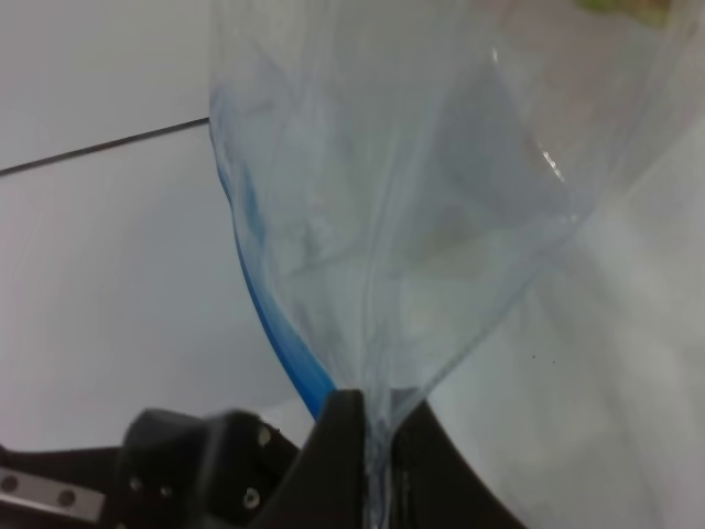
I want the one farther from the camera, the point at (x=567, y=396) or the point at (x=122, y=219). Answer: The point at (x=122, y=219)
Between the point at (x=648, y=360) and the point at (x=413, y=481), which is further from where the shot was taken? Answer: The point at (x=648, y=360)
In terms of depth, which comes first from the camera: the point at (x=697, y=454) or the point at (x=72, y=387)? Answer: The point at (x=697, y=454)
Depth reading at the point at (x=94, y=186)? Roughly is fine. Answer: 0.64 m
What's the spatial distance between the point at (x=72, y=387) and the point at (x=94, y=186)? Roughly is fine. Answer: 0.20 m
